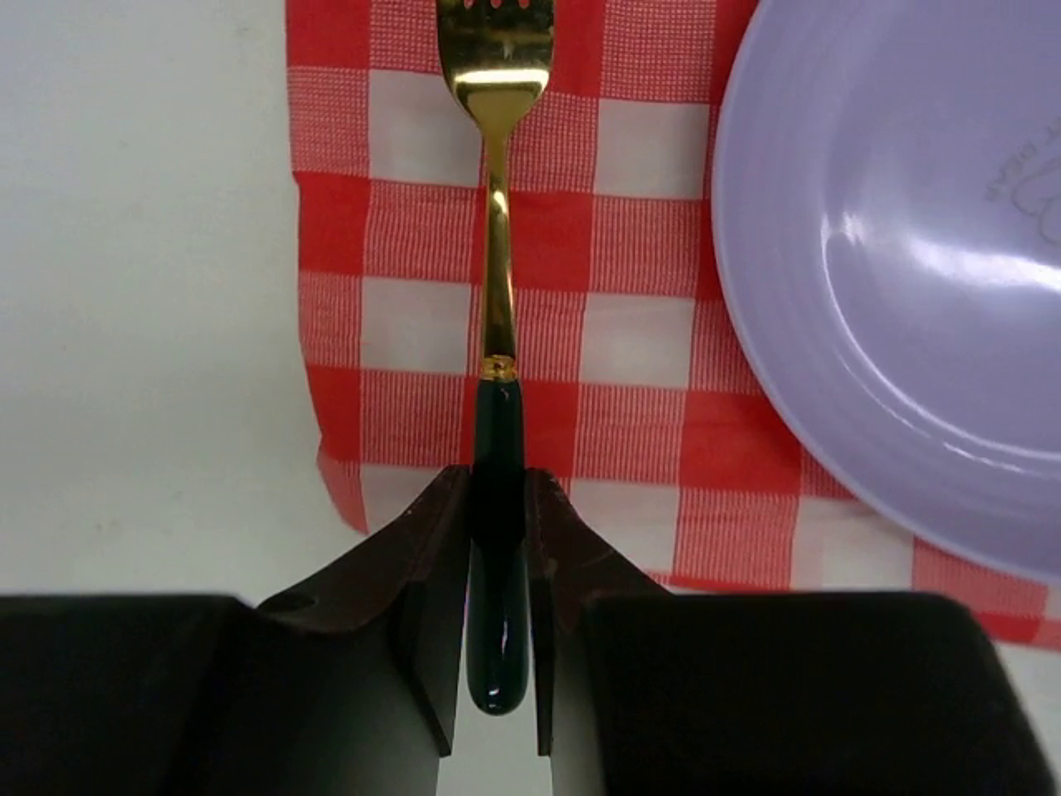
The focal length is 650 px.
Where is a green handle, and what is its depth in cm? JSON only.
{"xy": [499, 645], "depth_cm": 14.7}
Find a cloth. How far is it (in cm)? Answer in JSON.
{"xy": [657, 430], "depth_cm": 18.9}
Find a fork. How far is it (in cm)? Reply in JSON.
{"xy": [494, 42], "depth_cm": 13.3}
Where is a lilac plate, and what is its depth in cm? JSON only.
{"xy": [886, 191], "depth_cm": 17.3}
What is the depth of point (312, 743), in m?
0.046
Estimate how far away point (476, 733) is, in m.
0.228
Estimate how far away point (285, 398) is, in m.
0.228
